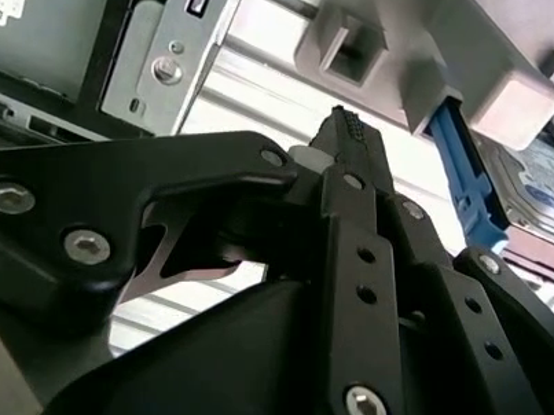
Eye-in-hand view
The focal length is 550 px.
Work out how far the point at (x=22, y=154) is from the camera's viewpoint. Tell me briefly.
Around 8.3 cm.
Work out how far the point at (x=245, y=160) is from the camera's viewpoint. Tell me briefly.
Around 10.9 cm.
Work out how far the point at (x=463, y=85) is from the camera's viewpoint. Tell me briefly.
Around 22.8 cm.
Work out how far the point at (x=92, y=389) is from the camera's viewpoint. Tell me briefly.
Around 6.2 cm.
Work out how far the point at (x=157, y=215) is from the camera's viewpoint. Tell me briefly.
Around 9.4 cm.
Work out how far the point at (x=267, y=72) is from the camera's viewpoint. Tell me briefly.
Around 35.3 cm.
